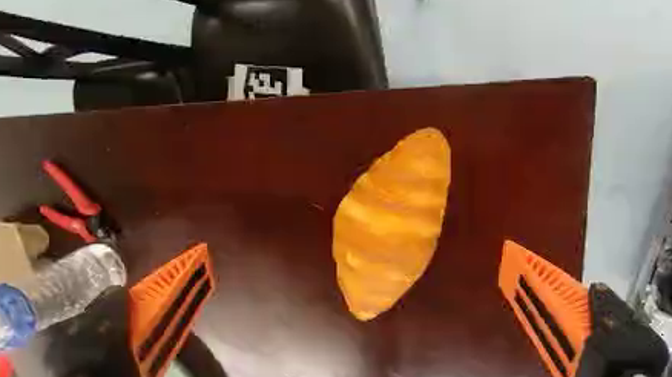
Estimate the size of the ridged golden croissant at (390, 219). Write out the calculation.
Actual size ≈ 13.0 cm
Edge pixels: (348, 305), (436, 129)
Apparent size = √((436 − 348)² + (305 − 129)²) = 197 px
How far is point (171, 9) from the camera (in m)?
1.206
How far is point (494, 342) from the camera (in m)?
0.248
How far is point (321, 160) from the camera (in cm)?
27.1
